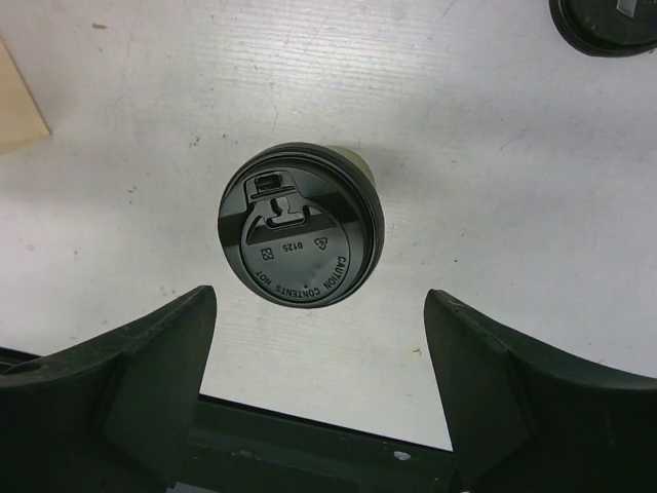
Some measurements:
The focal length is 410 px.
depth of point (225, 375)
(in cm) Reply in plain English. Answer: Relative to the camera, point (225, 375) sits at a depth of 41.5 cm.
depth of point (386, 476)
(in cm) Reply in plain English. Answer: Relative to the camera, point (386, 476) sits at a depth of 42.2 cm.
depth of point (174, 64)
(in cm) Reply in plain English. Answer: Relative to the camera, point (174, 64) sits at a depth of 31.3 cm.
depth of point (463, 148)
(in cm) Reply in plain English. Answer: Relative to the camera, point (463, 148) sits at a depth of 29.4 cm.
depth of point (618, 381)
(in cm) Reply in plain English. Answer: Relative to the camera, point (618, 381) sits at a depth of 6.4 cm.
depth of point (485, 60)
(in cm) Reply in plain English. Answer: Relative to the camera, point (485, 60) sits at a depth of 27.1 cm.
